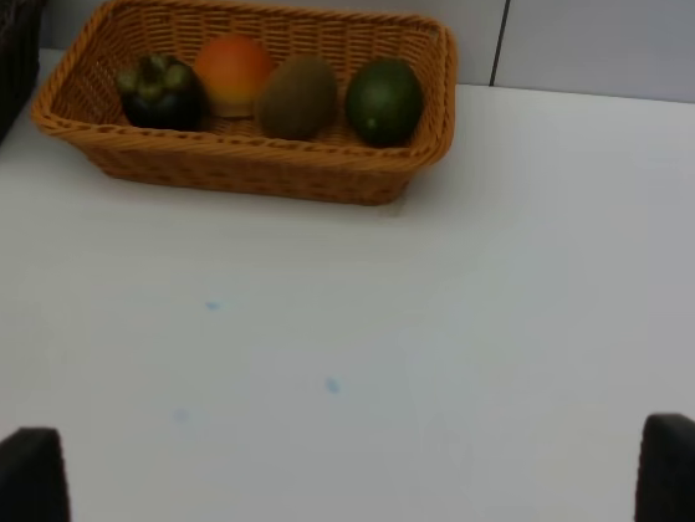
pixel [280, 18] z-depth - 66 centimetres
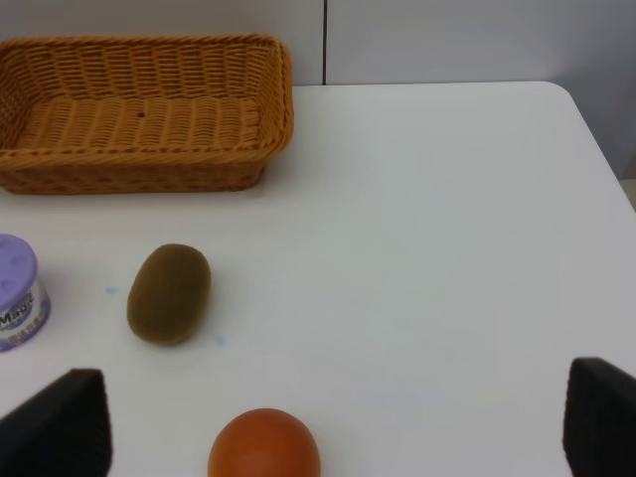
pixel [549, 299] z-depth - 48 centimetres
